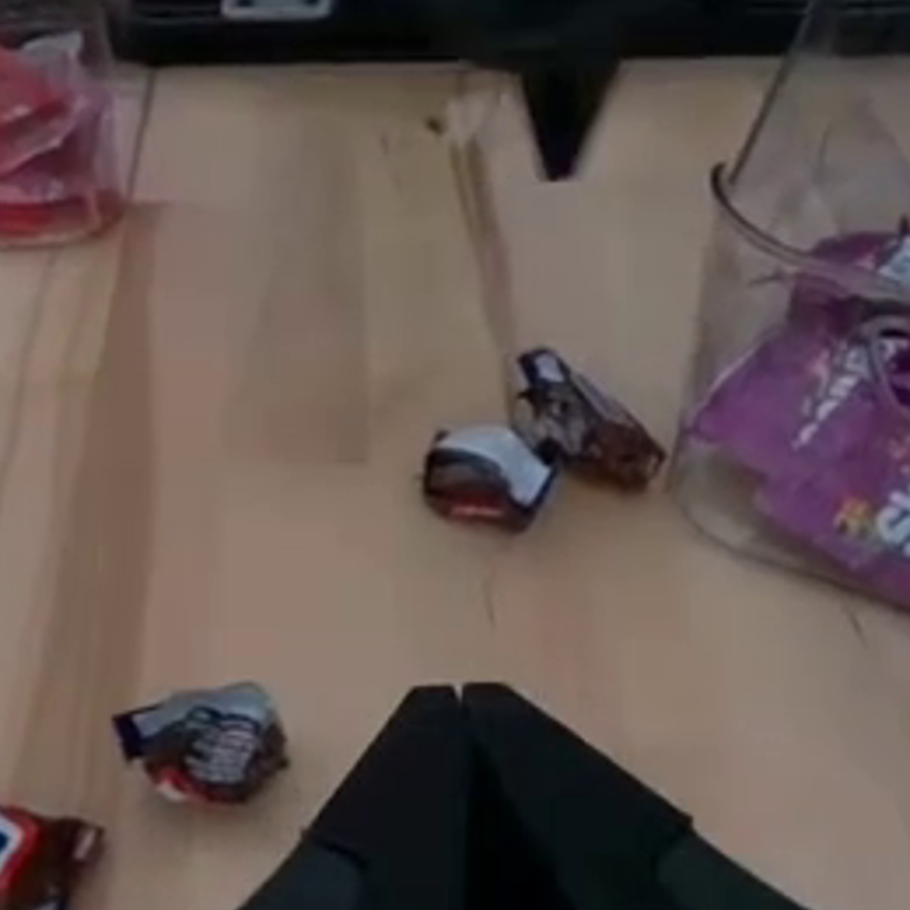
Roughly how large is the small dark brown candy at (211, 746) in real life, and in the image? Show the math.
True span ~ 3.3 cm
Opposite edges: (145, 770), (280, 722)
Span in pixels = sqrt((280 - 145)**2 + (770 - 722)**2) = 143 px
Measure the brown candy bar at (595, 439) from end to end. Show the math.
True span ~ 5.0 cm
Opposite edges: (523, 382), (649, 482)
Span in pixels = sqrt((649 - 523)**2 + (482 - 382)**2) = 161 px
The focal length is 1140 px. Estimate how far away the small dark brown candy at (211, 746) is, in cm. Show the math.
Distance = focal length * true span / span in pixels = 1140 * 3.3 / 143 = 26.3 cm
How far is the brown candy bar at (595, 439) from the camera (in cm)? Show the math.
Distance = focal length * true span / span in pixels = 1140 * 5.0 / 161 = 35.4 cm
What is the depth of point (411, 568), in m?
0.329
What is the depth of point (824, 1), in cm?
52.8
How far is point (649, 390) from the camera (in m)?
0.378
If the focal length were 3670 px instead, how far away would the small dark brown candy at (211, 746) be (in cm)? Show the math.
Distance = focal length * true span / span in pixels = 3670 * 3.3 / 143 = 84.7 cm
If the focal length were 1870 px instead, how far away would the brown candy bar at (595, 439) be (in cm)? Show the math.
Distance = focal length * true span / span in pixels = 1870 * 5.0 / 161 = 58.1 cm
